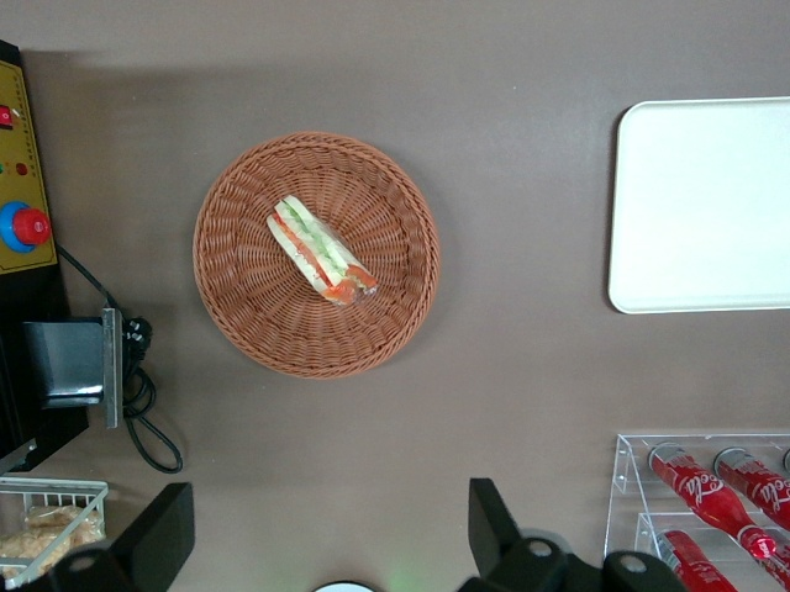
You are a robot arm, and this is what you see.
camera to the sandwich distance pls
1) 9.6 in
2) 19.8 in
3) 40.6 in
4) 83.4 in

2)

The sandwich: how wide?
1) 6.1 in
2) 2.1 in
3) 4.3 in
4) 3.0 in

2)

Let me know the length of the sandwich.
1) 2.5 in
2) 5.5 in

2)

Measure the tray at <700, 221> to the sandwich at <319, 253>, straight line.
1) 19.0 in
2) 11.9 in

1)

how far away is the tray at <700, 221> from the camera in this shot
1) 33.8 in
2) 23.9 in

2)

